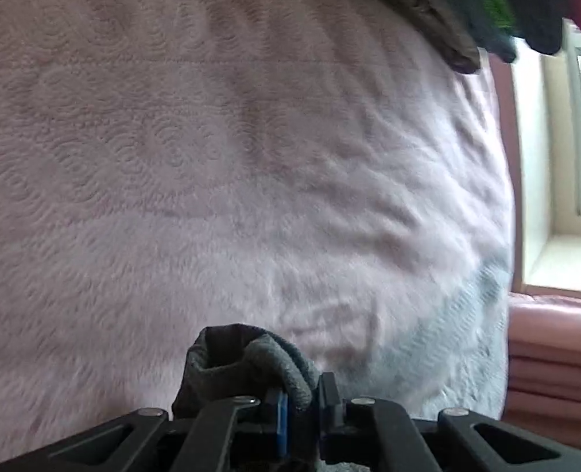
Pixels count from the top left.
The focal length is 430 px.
Input: For this image, determine the depth of the spot at pixel column 158, row 226. A rough figure will do. Tell me briefly.
Output: I'd estimate 185mm.
Input: Please tell me the depth of the spot at pixel column 267, row 434 as seen from the camera. A rough figure will do. Tell me briefly.
Output: It's about 88mm away.
Input: In this picture, how far from the camera is the spot at pixel column 473, row 255? A rough figure will do. Tell me briefly.
Output: It's about 422mm away.
Input: Estimate the camera's range to the spot at pixel column 45, row 345. A rough figure will do. Tell me briefly.
Output: The spot at pixel column 45, row 345 sits about 144mm away.
